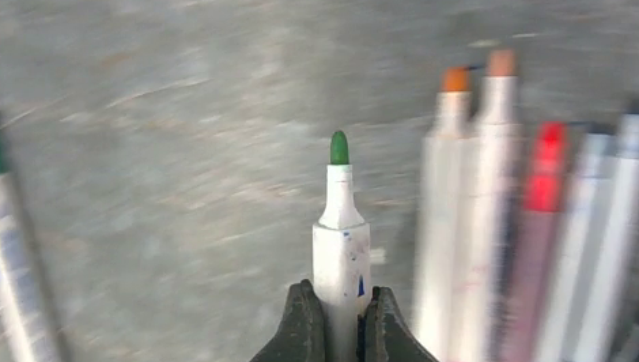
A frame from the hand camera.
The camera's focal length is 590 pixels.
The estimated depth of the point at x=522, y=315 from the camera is 178 millimeters.
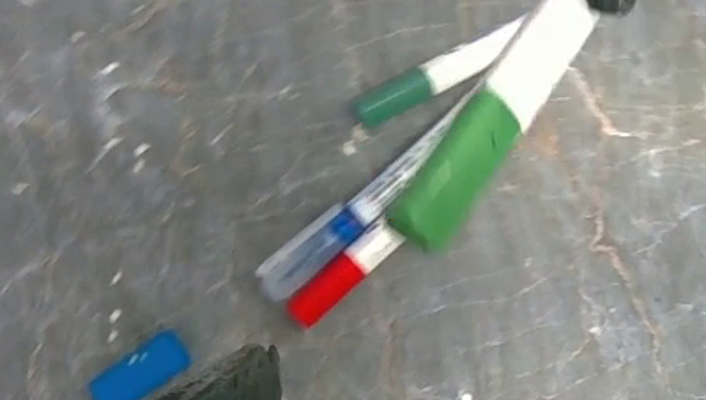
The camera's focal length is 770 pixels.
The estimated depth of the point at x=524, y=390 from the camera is 291 millimeters.
